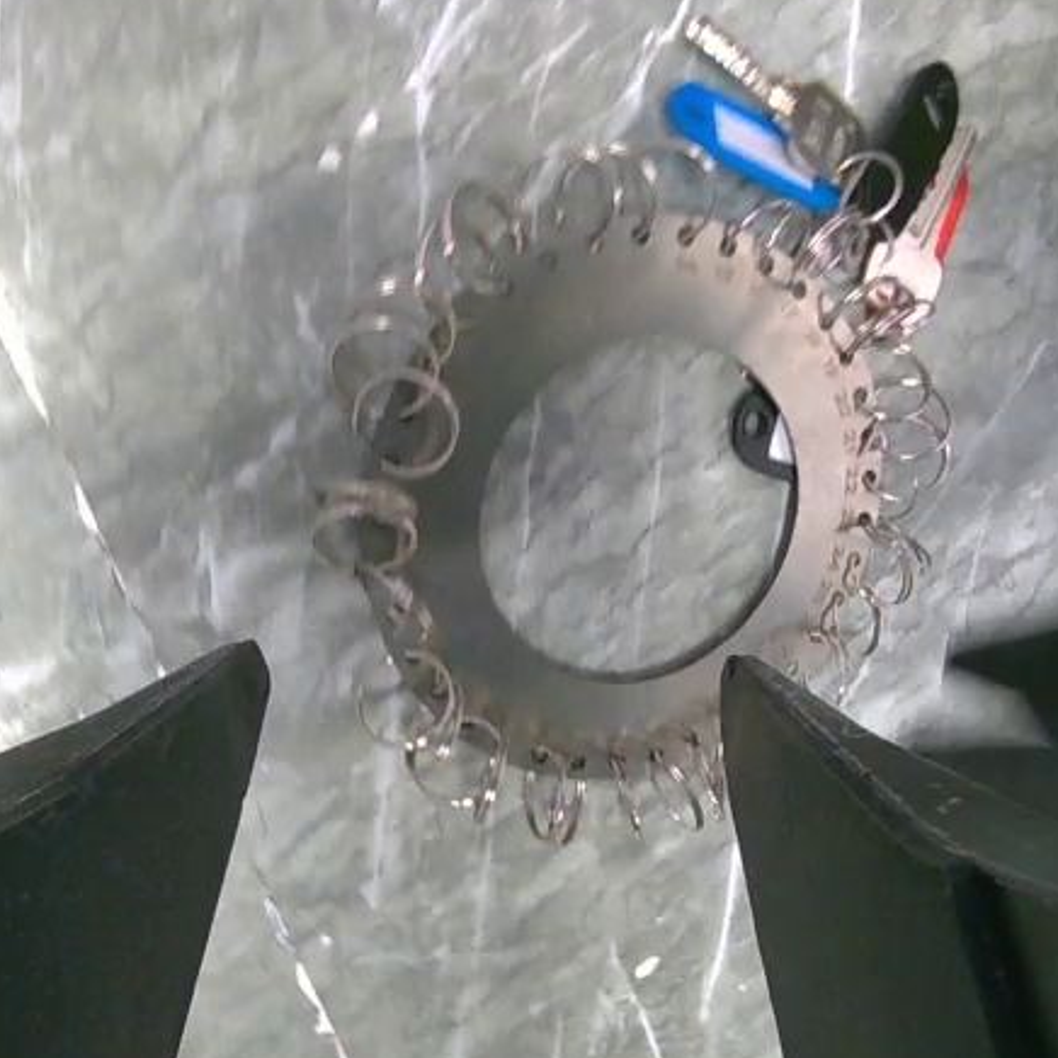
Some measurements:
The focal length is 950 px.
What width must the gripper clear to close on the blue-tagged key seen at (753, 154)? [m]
0.017m
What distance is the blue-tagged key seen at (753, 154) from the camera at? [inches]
8.7in
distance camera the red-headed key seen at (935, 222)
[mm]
244mm
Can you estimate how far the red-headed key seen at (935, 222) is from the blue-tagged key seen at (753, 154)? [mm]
58mm
